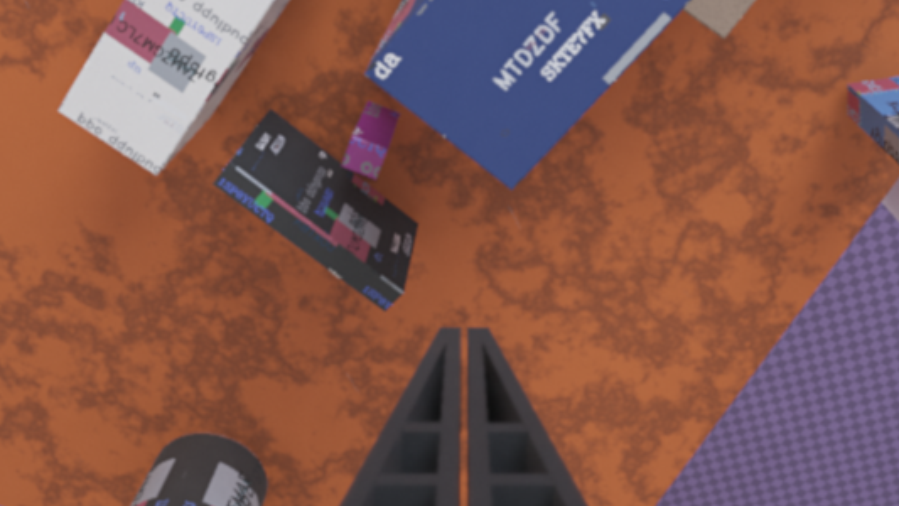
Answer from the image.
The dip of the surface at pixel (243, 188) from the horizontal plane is 1°.
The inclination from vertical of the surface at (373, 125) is 0°.
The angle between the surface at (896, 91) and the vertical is 0°.
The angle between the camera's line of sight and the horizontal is 62°.
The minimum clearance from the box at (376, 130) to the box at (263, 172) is 22 millimeters.
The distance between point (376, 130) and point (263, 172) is 59 millimeters.
